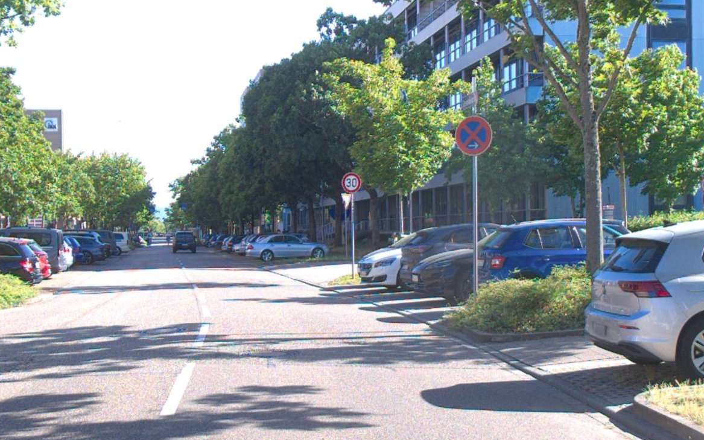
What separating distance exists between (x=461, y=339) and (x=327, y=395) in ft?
16.5

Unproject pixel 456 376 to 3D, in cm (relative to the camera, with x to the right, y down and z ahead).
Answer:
(112, 160, 1040)

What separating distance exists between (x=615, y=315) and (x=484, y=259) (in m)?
7.93

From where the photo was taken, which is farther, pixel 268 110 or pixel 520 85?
pixel 520 85

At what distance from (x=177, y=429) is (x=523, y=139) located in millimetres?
41599

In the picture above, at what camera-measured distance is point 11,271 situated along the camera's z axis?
25.2 metres

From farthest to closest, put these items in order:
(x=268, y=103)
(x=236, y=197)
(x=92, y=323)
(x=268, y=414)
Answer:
1. (x=236, y=197)
2. (x=268, y=103)
3. (x=92, y=323)
4. (x=268, y=414)

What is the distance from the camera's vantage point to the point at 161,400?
8.67m

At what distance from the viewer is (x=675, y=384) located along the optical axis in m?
9.01

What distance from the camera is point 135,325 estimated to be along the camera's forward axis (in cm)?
1589

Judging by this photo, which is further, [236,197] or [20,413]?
[236,197]

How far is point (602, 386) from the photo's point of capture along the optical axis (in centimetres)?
945

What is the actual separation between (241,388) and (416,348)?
389 centimetres

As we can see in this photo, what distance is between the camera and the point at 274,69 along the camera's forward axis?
53190 millimetres

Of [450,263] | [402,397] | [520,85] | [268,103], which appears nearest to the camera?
[402,397]

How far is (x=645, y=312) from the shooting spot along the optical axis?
29.8 feet

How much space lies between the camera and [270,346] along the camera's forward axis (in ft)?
42.1

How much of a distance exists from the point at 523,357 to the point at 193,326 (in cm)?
577

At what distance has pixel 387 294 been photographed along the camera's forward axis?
23.4m

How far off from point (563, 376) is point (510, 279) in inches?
261

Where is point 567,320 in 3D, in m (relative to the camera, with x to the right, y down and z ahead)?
(3.01, 1.35, 13.63)

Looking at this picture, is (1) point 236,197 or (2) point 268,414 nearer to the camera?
(2) point 268,414

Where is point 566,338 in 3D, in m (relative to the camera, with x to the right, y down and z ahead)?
(2.85, 1.50, 12.97)
